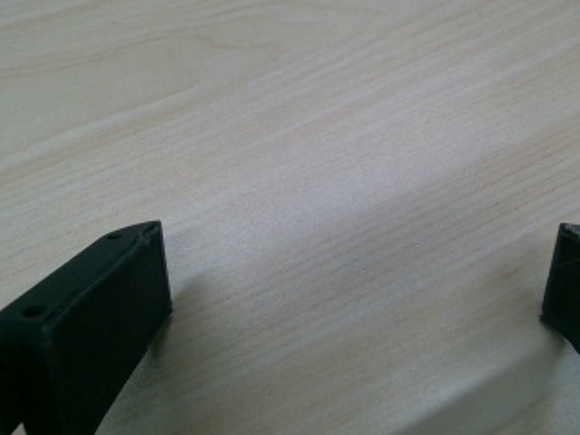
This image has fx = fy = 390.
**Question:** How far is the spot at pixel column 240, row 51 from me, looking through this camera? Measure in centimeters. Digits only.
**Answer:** 14.0

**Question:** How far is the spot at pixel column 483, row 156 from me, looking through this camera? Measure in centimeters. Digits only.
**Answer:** 11.3

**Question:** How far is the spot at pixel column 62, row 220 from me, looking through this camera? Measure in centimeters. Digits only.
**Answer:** 11.5

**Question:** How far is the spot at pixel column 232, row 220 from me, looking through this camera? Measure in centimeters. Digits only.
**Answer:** 11.0

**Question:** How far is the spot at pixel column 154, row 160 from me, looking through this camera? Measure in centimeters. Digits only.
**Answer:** 12.1

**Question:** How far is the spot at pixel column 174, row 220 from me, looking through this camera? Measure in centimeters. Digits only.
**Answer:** 11.2

